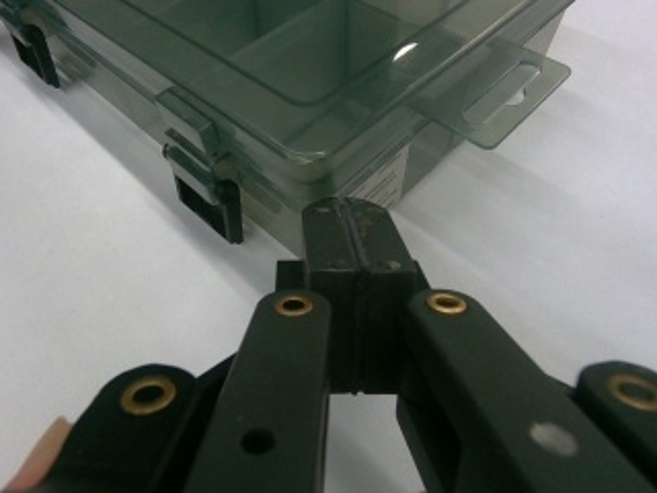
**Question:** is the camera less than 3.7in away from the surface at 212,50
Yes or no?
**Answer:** no

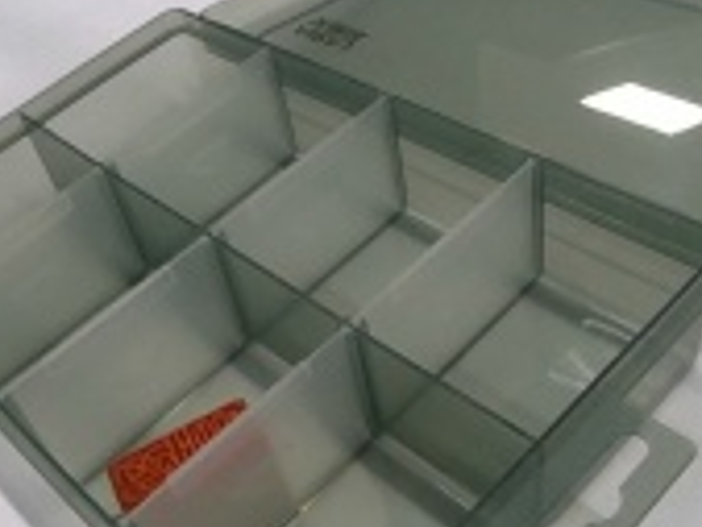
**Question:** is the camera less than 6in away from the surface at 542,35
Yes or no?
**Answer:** no

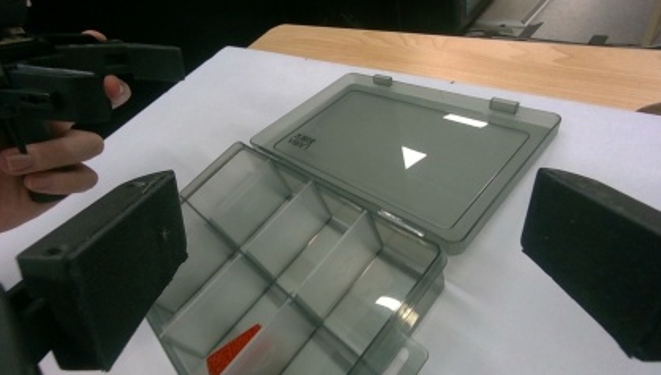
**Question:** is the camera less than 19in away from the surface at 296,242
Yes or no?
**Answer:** yes

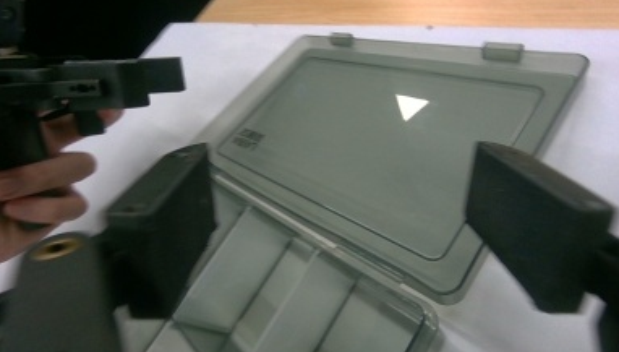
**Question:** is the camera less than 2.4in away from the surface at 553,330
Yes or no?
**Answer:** no

